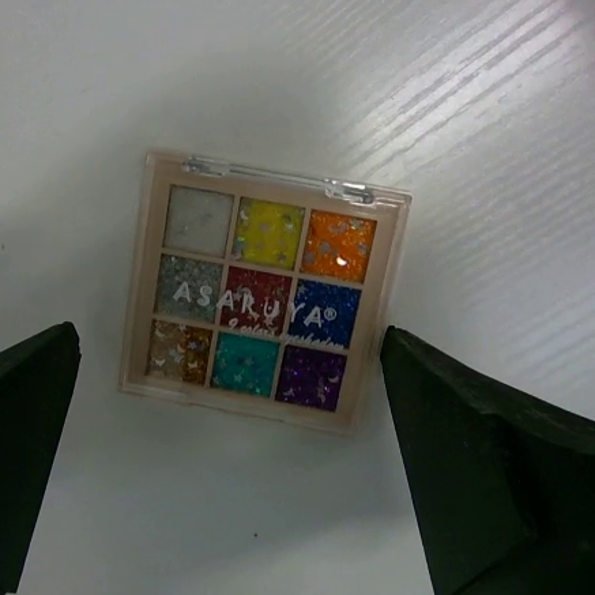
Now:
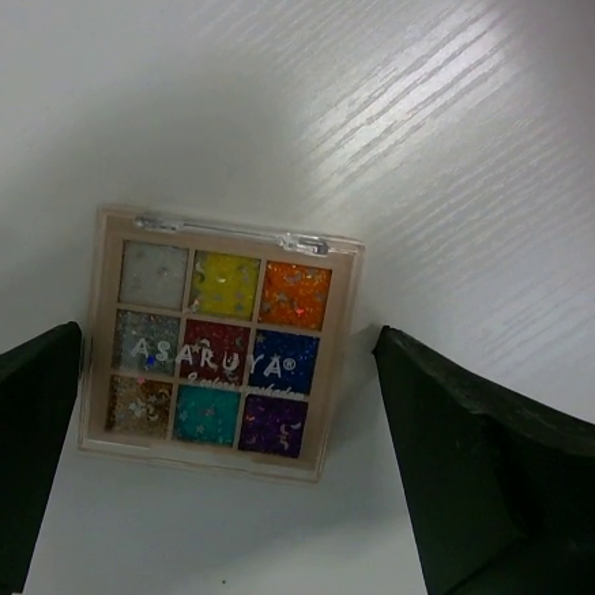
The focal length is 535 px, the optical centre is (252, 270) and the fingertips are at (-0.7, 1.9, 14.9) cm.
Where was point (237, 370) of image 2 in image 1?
[277, 320]
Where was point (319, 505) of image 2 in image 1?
[353, 462]
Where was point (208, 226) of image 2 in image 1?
[255, 173]
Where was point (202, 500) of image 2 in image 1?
[237, 450]
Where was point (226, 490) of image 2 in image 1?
[261, 441]
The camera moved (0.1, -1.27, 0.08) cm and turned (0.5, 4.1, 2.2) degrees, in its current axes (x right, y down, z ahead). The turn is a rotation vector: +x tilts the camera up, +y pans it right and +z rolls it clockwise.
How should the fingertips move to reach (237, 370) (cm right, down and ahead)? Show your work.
Same point in image 1: (277, 320)
Lens distortion: small
With the camera's turn undone = (277, 320) rotated by (-0.5, -4.1, -2.2) degrees = (241, 324)
Parallax in y = 324 - 370 = -46 px
Pixels from centre = 324 - 270 = 54 px
Depth = (focal length * move down - pixels from centre * move ahead) / parallax = (535 * (-1.27) - 54 * 0.08) / (-46) = (-679.45 - 4.32) / (-46) = -683.77 / (-46) = 14.9 cm
Right of the camera = (x - centre x) * depth / focal length = (237 - 252) * 14.9 / 535 = -0.4 cm
Down from the camera = (y - centre y) * depth / focal length = (370 - 270) * 14.9 / 535 = 2.8 cm
Offset = (right, down, depth) - fingertips = (-0.4, 2.8, 14.9) - (-0.7, 1.9, 14.9) = (0.3, 0.9, 0.0) cm
Between the fingers? yes
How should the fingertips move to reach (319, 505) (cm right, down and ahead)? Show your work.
Same point in image 1: (353, 462)
Lens distortion: small
With the camera's turn undone = (353, 462) rotated by (-0.5, -4.1, -2.2) degrees = (321, 462)
Parallax in y = 462 - 505 = -43 px
Pixels from centre = 462 - 270 = 192 px
Depth = (focal length * move down - pixels from centre * move ahead) / parallax = (535 * (-1.27) - 192 * 0.08) / (-43) = (-679.45 - 15.36) / (-43) = -694.81 / (-43) = 16.2 cm
Right of the camera = (x - centre x) * depth / focal length = (319 - 252) * 16.2 / 535 = 2.0 cm
Down from the camera = (y - centre y) * depth / focal length = (505 - 270) * 16.2 / 535 = 7.1 cm
Offset = (right, down, depth) - fingertips = (2.0, 7.1, 16.2) - (-0.7, 1.9, 14.9) = (2.7, 5.2, 1.3) cm
Between the fingers? no
